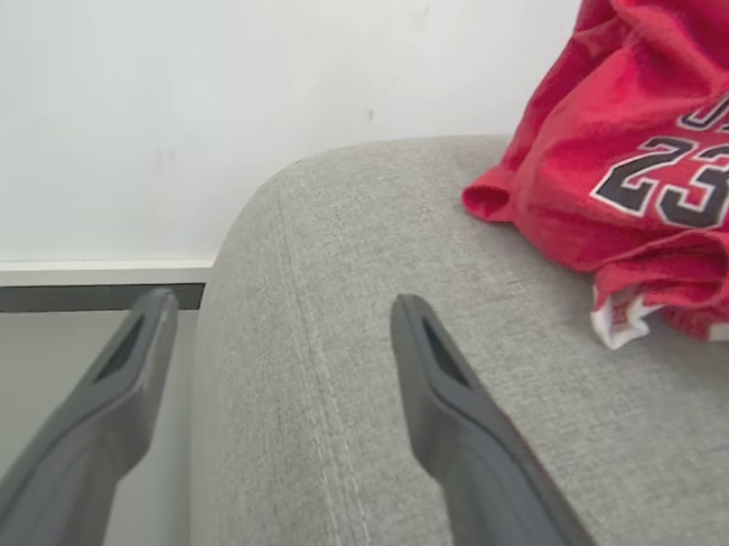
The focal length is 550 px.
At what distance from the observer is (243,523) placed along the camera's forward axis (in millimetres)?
172

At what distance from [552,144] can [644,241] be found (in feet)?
0.132

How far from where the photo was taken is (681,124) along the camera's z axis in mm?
172

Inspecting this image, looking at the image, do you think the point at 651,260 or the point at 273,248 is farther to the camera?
the point at 273,248

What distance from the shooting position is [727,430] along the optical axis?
0.509ft

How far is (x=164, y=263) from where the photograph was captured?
23.45 inches

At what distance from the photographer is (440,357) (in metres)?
0.095

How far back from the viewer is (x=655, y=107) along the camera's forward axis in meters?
0.170

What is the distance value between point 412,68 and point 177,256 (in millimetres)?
321

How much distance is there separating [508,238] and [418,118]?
0.380m

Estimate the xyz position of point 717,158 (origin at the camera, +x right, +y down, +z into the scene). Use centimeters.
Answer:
(9.7, -3.2, 16.2)

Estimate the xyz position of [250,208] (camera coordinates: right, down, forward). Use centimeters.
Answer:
(-6.5, -3.6, 30.3)

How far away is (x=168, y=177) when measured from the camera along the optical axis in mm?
537

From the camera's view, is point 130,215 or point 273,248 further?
point 130,215

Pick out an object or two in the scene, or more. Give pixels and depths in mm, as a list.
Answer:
- grey seat (605, 454): 149 mm

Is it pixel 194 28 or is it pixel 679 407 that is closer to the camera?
pixel 679 407

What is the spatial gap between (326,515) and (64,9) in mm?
460

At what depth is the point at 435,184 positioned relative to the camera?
0.845 feet
